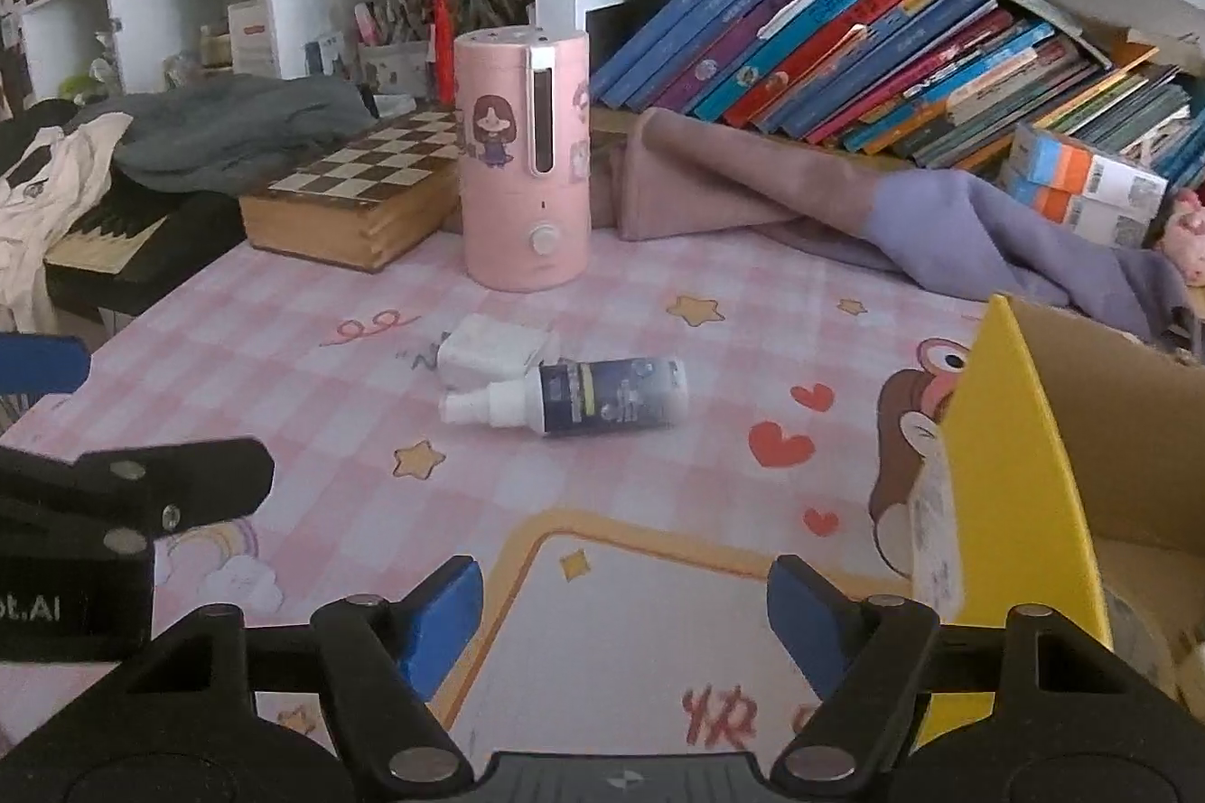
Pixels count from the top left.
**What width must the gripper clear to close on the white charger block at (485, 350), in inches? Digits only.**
2.4

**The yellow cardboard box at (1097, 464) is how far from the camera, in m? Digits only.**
0.253

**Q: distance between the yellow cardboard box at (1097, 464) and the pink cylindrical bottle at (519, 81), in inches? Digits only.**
14.0

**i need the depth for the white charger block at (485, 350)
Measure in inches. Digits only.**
13.3

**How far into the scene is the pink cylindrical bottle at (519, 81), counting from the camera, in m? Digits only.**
0.340

